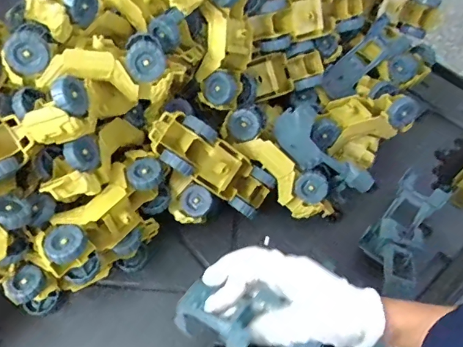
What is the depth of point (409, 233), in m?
0.531
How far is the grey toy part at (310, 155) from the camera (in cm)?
53.4
